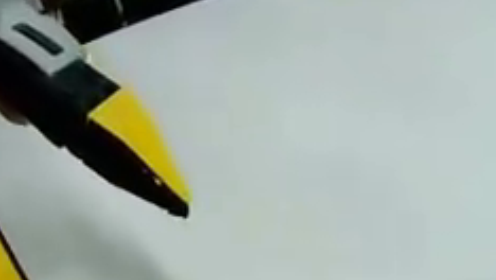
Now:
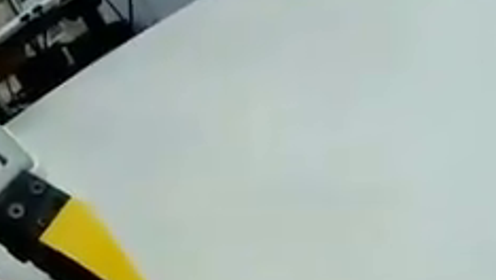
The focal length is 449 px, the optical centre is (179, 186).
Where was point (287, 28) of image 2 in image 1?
[360, 30]
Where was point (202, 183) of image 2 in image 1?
[260, 169]
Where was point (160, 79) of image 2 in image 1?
[222, 49]
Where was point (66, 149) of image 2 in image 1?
hidden
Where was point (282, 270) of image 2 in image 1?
out of view
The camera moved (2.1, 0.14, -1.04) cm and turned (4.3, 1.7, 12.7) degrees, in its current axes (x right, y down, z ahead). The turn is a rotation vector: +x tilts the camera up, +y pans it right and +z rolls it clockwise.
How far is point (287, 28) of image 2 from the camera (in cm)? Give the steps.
Match in image 1: (360, 30)
Lens distortion: too large to triangulate
Depth ≈ 39.7 cm
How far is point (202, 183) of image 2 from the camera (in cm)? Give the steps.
Match in image 1: (260, 169)
Lens distortion: small
Corrected for the turn = (260, 169) rotated by (-4.3, -1.7, -12.7) degrees = (244, 187)
Disparity in x = 244 − 202 = 42 px
Pixels from centre = 244 − 179 = 65 px
Depth = (focal length × move right − pixels from centre × move ahead) ÷ disparity = (449 × 2.1 − 65 × (-1.04)) ÷ 42 = (942.9 − (-67.6)) ÷ 42 = 1010.5 ÷ 42 = 24.1 cm
